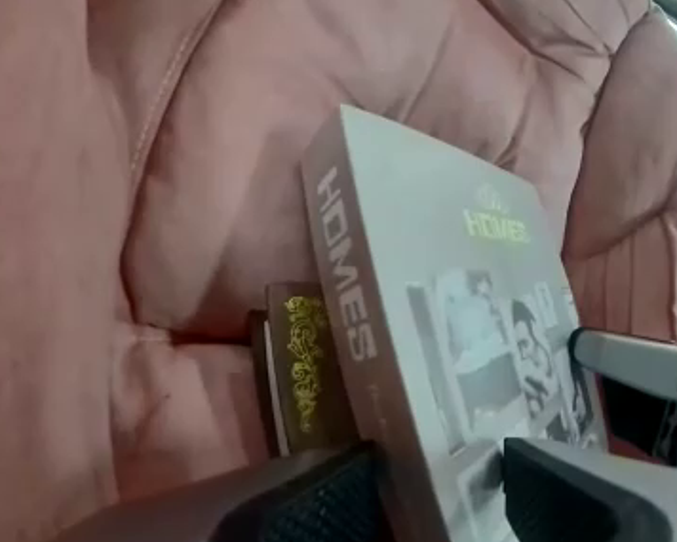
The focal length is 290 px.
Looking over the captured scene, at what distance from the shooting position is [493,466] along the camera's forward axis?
7.9 centimetres

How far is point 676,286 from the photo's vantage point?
0.165 m

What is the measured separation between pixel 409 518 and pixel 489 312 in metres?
0.084

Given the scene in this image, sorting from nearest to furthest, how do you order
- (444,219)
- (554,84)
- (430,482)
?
(430,482) < (444,219) < (554,84)

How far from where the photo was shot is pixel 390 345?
8.4 cm

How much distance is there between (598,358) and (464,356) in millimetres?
113

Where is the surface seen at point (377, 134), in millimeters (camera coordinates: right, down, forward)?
(13, -53, 107)

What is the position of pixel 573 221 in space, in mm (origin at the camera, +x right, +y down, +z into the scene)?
(264, -67, 257)

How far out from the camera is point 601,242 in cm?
23.7

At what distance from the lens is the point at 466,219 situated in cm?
10.7

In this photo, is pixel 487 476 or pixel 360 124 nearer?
pixel 487 476

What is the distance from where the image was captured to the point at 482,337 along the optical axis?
9.4cm

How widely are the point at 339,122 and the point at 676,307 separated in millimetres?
363

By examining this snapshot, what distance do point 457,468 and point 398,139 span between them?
125 mm

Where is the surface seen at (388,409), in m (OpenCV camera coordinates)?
(0.014, 0.045, 0.085)

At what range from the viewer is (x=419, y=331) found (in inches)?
3.48

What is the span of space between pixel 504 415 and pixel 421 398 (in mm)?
41

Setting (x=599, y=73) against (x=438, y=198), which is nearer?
(x=438, y=198)

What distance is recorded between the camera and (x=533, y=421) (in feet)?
0.295

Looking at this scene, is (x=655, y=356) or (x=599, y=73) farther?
(x=599, y=73)

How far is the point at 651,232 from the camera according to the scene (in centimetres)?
19.7

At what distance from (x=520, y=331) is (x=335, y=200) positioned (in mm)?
91

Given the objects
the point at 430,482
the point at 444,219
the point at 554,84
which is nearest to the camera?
the point at 430,482
